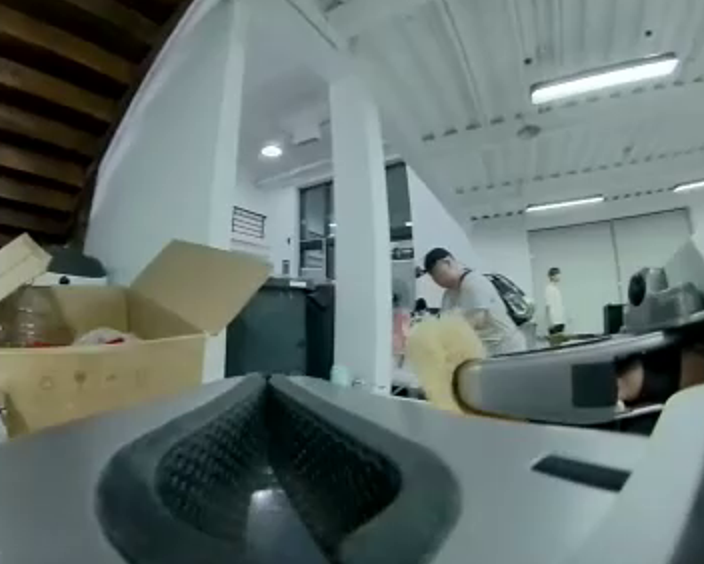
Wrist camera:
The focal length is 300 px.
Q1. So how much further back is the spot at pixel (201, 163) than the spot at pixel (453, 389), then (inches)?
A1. 31.9

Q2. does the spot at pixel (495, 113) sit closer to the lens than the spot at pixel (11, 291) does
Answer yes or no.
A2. no

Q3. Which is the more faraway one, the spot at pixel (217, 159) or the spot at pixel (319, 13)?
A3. spot at pixel (319, 13)

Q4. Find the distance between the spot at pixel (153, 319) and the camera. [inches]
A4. 31.3

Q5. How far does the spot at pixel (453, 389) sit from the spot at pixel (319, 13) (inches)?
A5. 72.7

